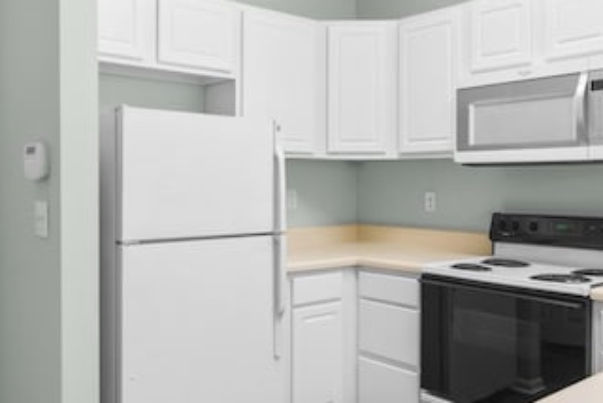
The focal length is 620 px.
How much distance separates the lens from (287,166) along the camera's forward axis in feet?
12.2

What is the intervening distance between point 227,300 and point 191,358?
256 mm

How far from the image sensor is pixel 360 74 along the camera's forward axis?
349 cm

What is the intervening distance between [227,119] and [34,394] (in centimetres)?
121

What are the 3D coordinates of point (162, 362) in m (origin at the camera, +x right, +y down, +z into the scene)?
(-0.50, 0.58, 2.31)

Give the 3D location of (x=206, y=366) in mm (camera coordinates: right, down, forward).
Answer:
(-364, 629, 2433)

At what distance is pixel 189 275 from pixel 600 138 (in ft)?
5.70

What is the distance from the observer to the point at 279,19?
11.0 feet

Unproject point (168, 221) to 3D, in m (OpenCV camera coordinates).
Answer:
(-0.49, 0.07, 2.31)

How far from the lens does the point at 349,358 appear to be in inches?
125

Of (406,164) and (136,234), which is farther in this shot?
(406,164)

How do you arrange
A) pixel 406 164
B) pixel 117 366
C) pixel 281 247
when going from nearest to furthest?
pixel 117 366 < pixel 281 247 < pixel 406 164

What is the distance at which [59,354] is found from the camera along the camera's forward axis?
2008mm

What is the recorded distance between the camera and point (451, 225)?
356 centimetres

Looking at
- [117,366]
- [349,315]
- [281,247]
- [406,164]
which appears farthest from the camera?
[406,164]

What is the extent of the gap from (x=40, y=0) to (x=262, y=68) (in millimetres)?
1364

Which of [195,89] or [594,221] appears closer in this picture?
[594,221]

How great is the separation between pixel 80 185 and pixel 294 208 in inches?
72.2

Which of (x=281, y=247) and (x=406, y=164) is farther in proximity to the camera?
(x=406, y=164)

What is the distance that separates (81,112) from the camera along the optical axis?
6.62 feet

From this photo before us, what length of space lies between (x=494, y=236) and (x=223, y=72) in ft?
5.31

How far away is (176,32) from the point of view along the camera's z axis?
9.71 ft

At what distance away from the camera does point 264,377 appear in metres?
2.62
